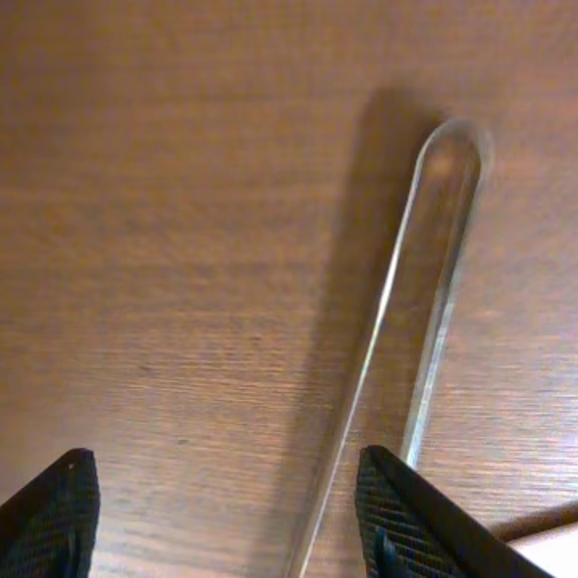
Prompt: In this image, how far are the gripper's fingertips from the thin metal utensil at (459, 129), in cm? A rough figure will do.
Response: The thin metal utensil at (459, 129) is 14 centimeters away.

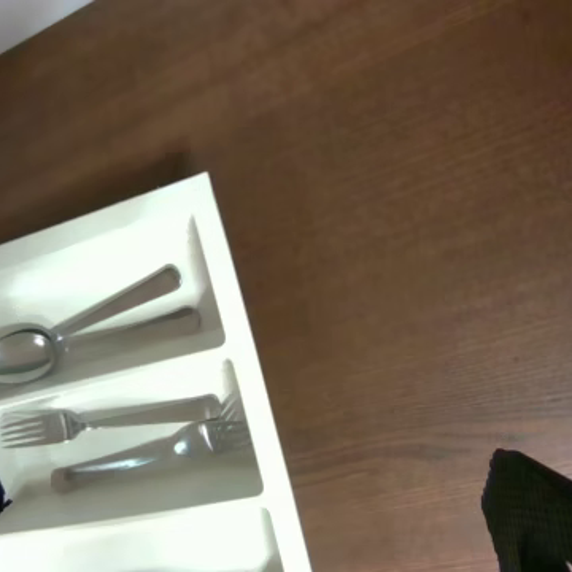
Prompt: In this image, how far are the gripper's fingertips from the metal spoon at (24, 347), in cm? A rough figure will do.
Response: The metal spoon at (24, 347) is 37 centimeters away.

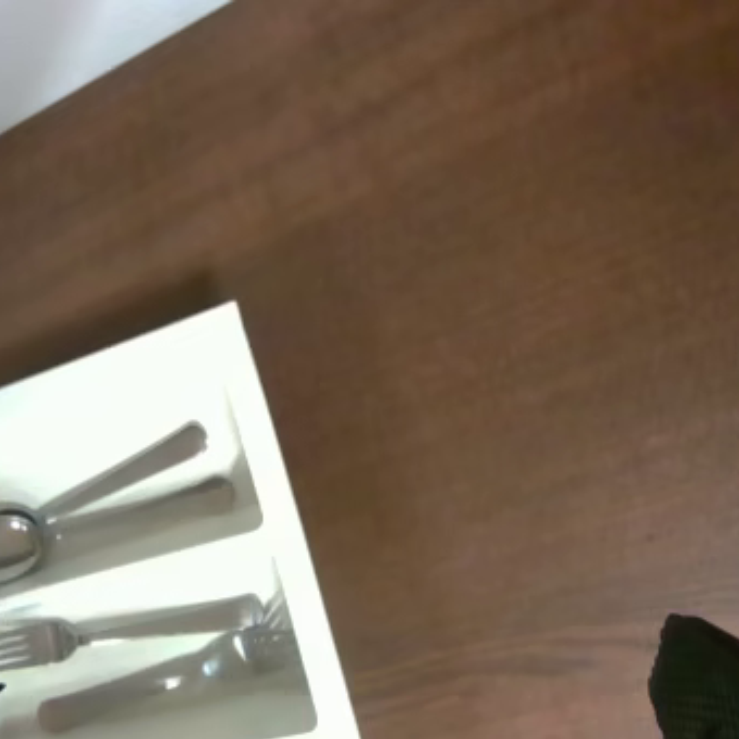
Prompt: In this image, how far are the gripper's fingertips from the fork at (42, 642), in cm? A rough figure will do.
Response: The fork at (42, 642) is 40 centimeters away.

